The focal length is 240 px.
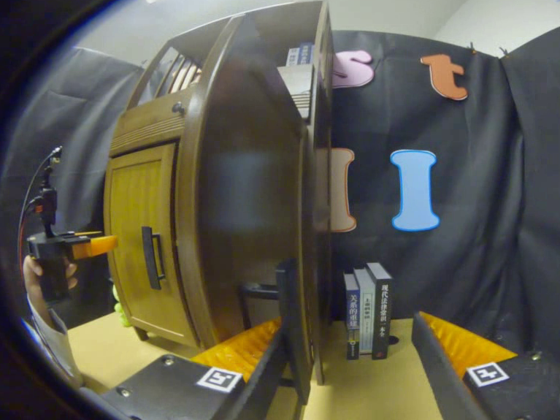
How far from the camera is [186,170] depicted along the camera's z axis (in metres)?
0.148

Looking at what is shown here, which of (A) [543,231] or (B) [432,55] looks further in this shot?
(B) [432,55]

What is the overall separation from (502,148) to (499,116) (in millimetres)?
159

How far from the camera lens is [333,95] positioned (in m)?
0.718

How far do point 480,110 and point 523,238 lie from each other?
565mm

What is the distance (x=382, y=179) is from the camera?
0.667 metres

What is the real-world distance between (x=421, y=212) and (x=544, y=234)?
1.516 ft

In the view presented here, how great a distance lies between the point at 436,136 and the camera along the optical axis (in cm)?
60.8

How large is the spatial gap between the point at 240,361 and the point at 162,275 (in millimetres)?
385

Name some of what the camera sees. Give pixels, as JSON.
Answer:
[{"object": "pale wooden table", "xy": [378, 415]}]

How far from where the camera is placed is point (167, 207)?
1.287 ft

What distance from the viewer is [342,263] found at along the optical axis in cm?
70.7

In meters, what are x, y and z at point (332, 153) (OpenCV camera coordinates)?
(0.158, -0.206, 0.709)

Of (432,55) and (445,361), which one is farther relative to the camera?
(432,55)

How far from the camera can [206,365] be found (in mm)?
83

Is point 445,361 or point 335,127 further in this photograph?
point 335,127

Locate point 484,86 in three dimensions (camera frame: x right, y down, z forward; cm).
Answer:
(72.6, -58.8, 52.8)

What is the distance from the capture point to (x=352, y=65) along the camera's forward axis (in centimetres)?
69.3
